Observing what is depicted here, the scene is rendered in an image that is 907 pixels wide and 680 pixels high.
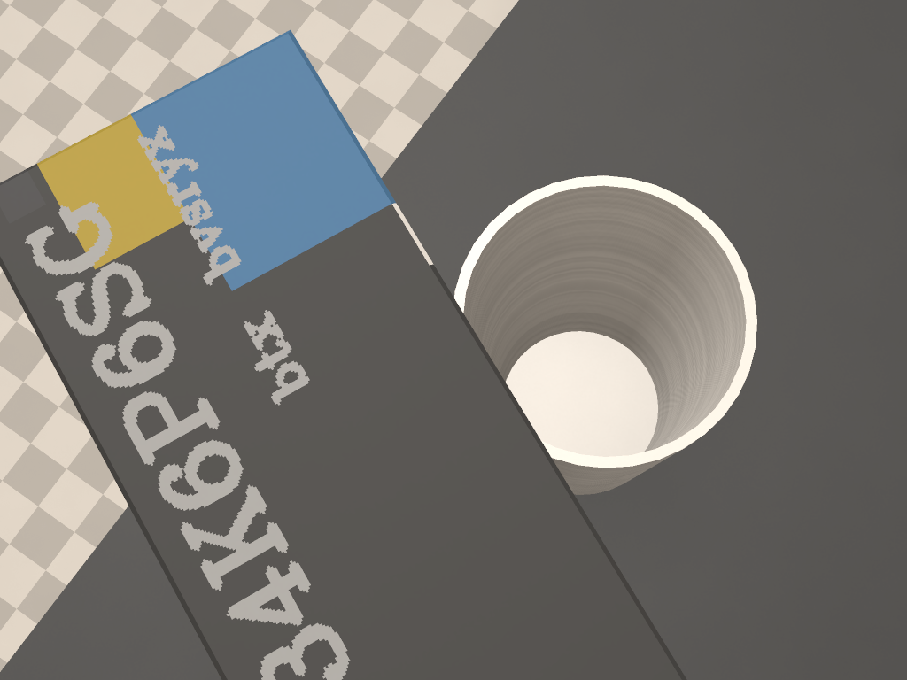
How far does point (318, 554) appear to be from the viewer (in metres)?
0.256

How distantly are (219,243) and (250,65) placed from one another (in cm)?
3.1

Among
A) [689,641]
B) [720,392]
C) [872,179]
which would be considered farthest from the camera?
[872,179]

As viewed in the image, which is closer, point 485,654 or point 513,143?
point 485,654

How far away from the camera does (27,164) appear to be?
1.212 m

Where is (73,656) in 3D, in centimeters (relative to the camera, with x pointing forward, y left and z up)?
(54.0, 12.2, -10.2)

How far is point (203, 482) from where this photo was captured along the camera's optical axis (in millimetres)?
259

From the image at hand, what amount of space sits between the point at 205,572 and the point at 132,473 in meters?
0.019

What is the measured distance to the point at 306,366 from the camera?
0.867 feet

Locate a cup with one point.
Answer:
[611,322]

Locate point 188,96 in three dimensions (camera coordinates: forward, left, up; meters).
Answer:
(0.277, 0.044, 0.040)

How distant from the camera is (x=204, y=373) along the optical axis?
26.4 centimetres

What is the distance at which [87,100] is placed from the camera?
122.5cm

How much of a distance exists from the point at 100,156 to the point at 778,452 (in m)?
0.333

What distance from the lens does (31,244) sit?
270 millimetres

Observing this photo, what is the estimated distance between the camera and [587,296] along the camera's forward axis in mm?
536

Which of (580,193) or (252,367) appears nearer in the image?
(252,367)

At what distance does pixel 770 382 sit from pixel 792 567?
62mm
